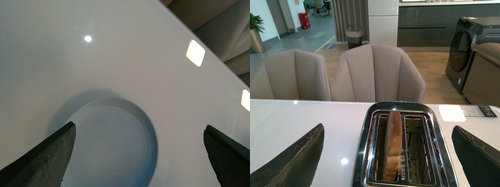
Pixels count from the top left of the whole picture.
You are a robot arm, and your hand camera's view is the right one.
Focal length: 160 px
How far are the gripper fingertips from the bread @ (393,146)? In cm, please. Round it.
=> 13 cm
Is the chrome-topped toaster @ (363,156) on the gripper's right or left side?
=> Left
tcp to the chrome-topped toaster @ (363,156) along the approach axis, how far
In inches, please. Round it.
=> 4 in
